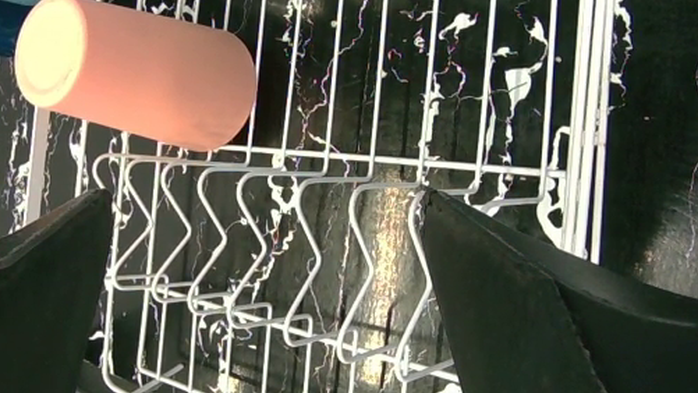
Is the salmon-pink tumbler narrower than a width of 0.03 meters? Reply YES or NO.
NO

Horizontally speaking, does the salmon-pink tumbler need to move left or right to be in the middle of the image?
right

